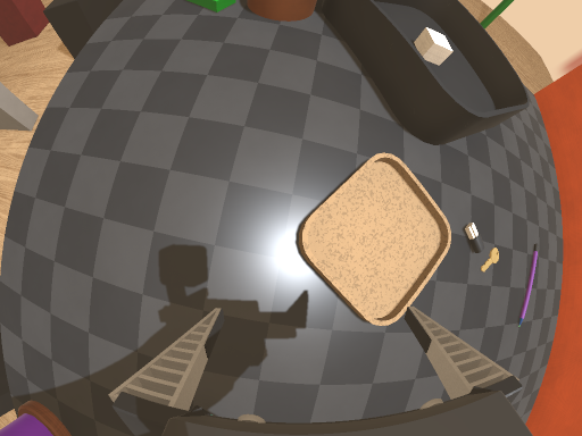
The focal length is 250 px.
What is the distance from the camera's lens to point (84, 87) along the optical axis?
187 millimetres

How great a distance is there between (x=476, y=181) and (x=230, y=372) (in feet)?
1.133

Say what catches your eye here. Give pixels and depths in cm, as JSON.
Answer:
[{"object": "key", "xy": [491, 259], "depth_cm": 23.5}, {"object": "block", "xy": [433, 47], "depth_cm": 24.2}, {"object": "plug", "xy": [474, 237], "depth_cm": 22.4}, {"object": "pen", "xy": [529, 284], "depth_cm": 24.4}, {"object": "tray", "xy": [377, 240], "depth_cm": 21.0}, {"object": "bin", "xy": [414, 78], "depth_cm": 19.1}]

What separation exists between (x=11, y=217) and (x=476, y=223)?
0.545m

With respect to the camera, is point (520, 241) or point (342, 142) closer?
point (342, 142)

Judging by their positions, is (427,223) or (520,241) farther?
(520,241)

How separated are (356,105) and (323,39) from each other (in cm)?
10.5

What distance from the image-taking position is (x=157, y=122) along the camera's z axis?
0.196 meters

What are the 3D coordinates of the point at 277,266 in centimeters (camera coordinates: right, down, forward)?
(-1.0, 3.8, 19.5)

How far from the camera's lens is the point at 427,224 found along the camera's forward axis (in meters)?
0.222

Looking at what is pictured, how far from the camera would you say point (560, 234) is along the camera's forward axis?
295 mm

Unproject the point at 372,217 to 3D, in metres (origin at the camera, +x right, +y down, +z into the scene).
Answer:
(0.072, -0.001, 0.212)

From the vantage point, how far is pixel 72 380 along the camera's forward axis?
0.138 meters

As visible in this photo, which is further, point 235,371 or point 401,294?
point 401,294

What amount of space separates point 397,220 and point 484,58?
0.361 metres

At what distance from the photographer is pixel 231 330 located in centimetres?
18.0

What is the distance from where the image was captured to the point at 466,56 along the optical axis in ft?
0.972

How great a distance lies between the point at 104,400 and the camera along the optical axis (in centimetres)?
14.3
